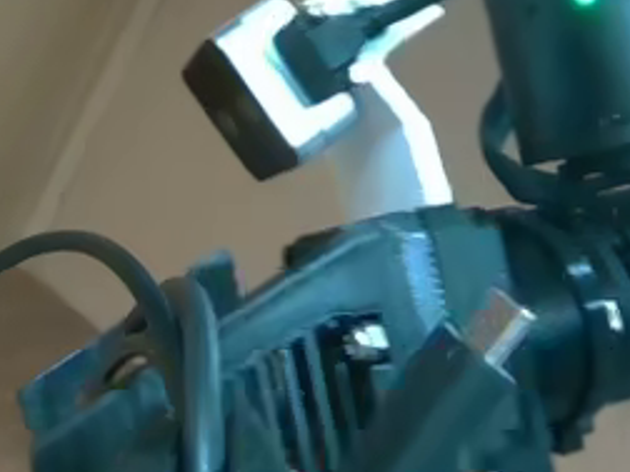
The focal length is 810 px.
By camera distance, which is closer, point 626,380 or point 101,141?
point 626,380

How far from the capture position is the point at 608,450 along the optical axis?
807 millimetres

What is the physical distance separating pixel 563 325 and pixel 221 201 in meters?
0.731

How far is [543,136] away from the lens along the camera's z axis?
24.3cm

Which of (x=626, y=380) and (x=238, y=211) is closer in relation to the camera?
(x=626, y=380)

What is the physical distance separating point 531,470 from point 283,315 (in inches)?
2.68

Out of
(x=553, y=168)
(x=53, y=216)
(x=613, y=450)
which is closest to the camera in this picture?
(x=553, y=168)

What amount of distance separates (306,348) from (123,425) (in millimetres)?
38

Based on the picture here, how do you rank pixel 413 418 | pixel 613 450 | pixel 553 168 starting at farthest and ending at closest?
pixel 613 450 > pixel 553 168 > pixel 413 418

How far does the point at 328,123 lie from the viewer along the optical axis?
21.4cm

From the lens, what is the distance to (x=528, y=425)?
18.9 centimetres

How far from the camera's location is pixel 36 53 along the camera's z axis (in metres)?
0.835

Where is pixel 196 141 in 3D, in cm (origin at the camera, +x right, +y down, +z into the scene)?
(-13.9, -11.0, 92.6)

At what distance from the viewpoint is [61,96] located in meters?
0.915

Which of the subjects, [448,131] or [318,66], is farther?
[448,131]

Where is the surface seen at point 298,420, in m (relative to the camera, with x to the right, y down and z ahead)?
(-0.004, 0.035, 0.161)

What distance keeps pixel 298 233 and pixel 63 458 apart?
753mm

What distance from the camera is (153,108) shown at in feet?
3.089

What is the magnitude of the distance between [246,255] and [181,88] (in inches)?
8.20

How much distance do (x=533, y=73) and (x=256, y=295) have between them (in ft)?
0.416

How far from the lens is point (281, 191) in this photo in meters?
0.898

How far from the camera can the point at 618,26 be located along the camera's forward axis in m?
0.231

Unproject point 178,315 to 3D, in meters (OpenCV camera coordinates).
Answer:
(-0.017, 0.010, 0.102)
